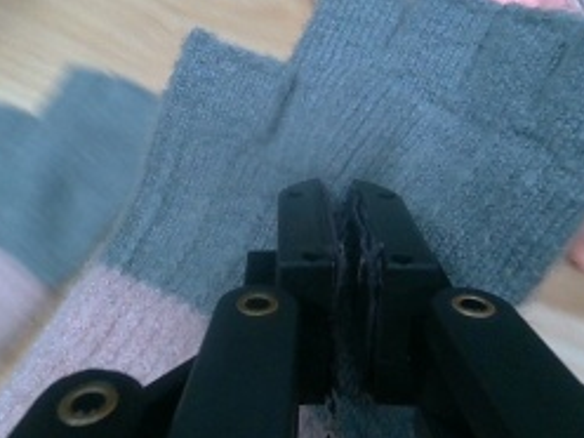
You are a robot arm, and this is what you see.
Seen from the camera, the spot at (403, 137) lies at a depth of 12.0 cm.
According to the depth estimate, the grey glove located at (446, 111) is 11.7 cm from the camera.
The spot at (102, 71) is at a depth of 26.5 cm.
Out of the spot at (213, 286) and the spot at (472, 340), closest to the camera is the spot at (472, 340).
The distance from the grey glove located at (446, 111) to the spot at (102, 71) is 20.7 cm.
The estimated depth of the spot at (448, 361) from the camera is 6.4 cm.
